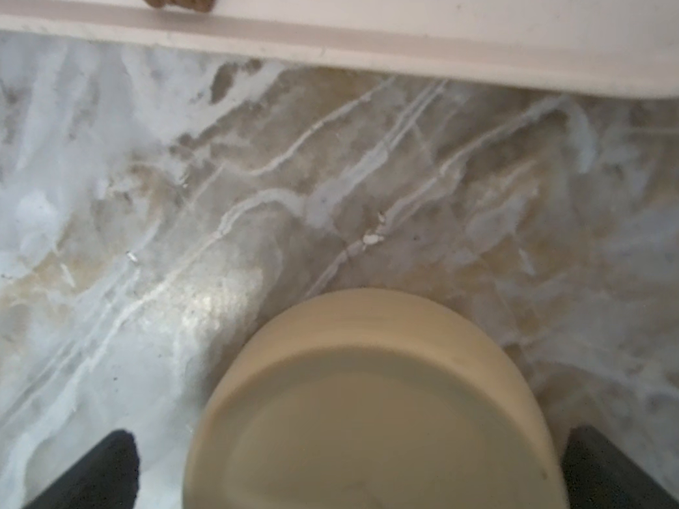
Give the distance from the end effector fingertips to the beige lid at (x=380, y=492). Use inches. 0.4 inches.
